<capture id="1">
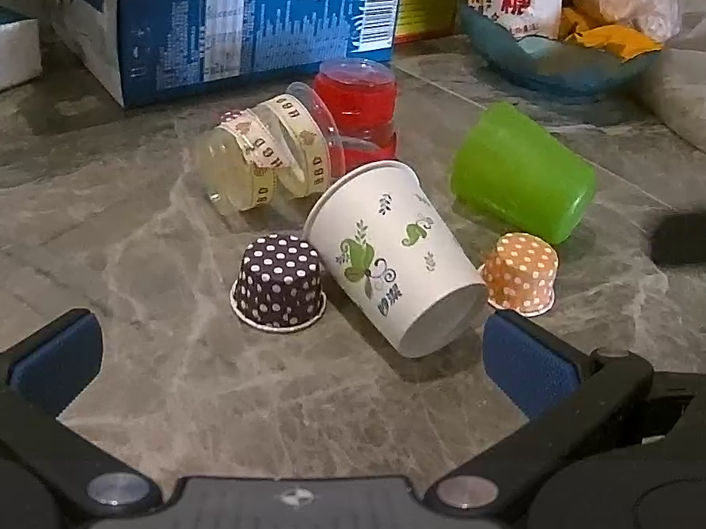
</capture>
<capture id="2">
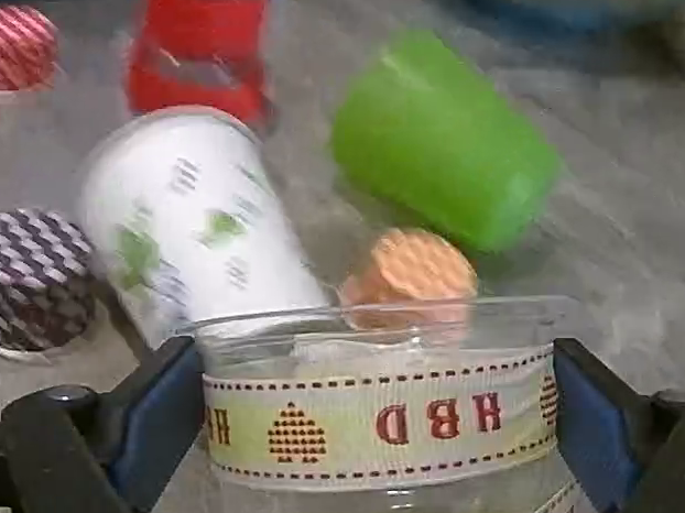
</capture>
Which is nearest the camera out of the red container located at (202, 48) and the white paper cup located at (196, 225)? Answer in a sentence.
Of the white paper cup located at (196, 225) and the red container located at (202, 48), the one nearer the lens is the white paper cup.
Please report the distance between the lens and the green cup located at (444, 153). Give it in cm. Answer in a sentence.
The camera is separated from the green cup located at (444, 153) by 33.6 centimeters.
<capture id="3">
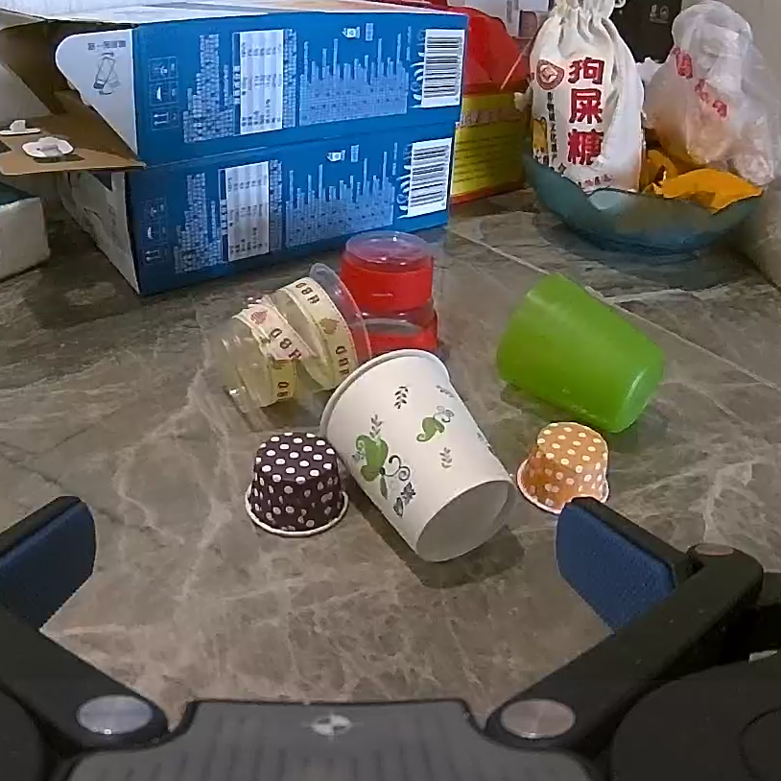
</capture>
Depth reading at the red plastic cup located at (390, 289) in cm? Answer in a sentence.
The red plastic cup located at (390, 289) lies at roughly 42.8 centimeters from the camera.
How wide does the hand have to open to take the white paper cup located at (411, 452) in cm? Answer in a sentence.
The white paper cup located at (411, 452) is roughly 5.9 centimeters across.
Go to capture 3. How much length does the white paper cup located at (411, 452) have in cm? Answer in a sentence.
Based on the photo, the length of the white paper cup located at (411, 452) is estimated at 10.0 centimeters.
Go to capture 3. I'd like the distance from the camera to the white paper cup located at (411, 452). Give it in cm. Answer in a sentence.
Along the camera's viewing axis, the white paper cup located at (411, 452) is 30.1 centimeters out.
